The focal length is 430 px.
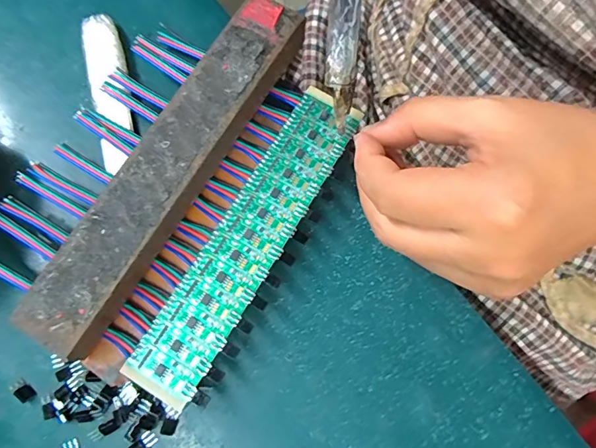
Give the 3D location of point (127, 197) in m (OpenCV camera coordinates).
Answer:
(-0.076, -0.012, 0.194)

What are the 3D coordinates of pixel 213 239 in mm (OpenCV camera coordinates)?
(-40, 7, 209)

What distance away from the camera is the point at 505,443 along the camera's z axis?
19.9cm

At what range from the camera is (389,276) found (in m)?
0.22

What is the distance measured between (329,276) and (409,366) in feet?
0.19

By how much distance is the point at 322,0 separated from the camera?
0.31 metres

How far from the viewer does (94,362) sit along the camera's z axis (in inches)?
7.71

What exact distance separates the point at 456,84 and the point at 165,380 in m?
0.23

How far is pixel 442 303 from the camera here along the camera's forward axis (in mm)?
216

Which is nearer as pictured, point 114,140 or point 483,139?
point 483,139

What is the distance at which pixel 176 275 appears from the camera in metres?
0.20

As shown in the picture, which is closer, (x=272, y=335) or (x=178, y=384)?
(x=178, y=384)

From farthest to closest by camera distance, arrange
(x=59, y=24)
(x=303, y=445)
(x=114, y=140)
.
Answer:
(x=59, y=24), (x=114, y=140), (x=303, y=445)

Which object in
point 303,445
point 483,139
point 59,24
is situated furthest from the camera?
point 59,24

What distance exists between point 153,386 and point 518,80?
0.815 ft

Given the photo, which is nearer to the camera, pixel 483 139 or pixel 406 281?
pixel 483 139

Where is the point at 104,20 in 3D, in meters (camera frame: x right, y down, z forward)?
(-0.112, -0.117, 0.250)

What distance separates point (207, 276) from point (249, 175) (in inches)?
2.12

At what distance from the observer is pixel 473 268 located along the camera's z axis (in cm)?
17.5

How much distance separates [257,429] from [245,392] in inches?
0.69

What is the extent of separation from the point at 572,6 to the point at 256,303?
19.1cm

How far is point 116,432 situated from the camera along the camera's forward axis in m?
0.20

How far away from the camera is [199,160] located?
0.652 ft
